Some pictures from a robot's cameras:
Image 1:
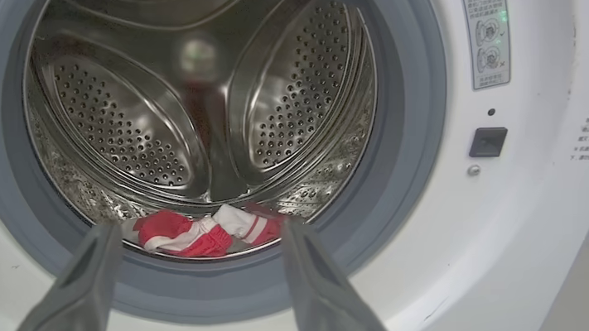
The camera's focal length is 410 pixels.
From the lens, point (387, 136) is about 337 millimetres away.
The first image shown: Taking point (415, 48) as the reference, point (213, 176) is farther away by 422 millimetres.
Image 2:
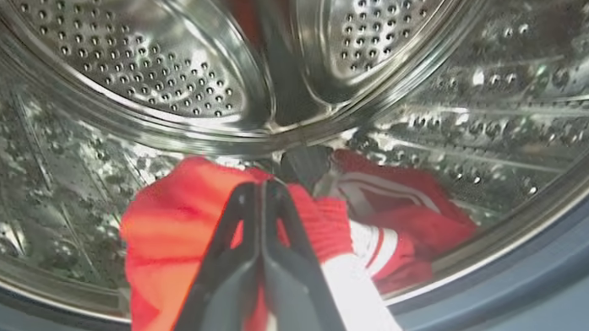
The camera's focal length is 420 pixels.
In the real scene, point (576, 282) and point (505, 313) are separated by 38 millimetres, point to point.
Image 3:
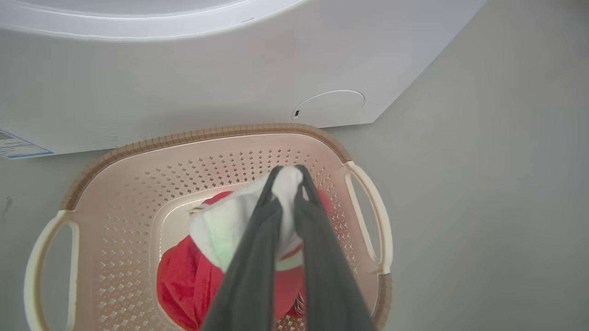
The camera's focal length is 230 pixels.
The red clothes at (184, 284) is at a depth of 248 millimetres.
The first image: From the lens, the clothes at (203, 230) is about 420 millimetres away.
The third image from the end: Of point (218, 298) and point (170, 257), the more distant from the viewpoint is point (170, 257).
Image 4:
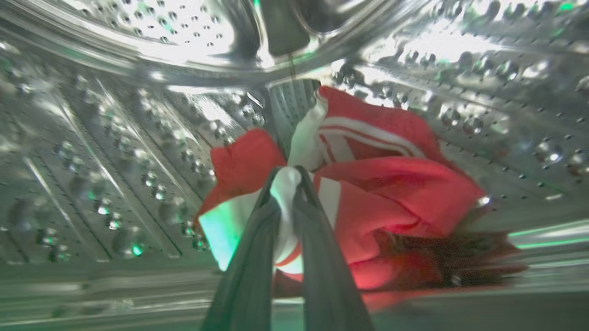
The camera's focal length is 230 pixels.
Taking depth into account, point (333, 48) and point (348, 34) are 23 millimetres apart.
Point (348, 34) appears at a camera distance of 270 millimetres.
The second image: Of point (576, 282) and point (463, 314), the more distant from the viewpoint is point (463, 314).
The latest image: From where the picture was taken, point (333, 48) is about 282 millimetres away.
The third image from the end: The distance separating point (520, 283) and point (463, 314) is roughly 35 millimetres.
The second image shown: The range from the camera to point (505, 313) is 226 millimetres.
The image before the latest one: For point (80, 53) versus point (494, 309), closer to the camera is point (80, 53).
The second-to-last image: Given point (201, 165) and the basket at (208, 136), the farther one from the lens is point (201, 165).
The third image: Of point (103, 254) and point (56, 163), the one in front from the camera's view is point (103, 254).
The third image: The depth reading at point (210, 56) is 213 millimetres.
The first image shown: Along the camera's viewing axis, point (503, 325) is 390 millimetres out.
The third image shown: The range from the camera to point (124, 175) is 255 millimetres.
